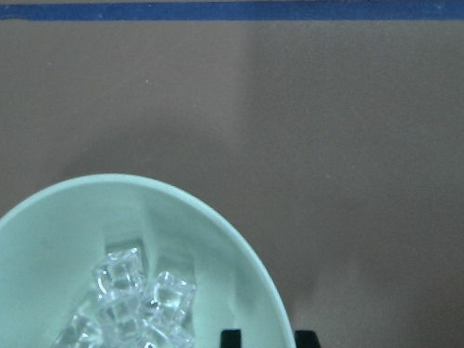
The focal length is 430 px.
The range from the camera to the ice at 120,278 is 20 cm.
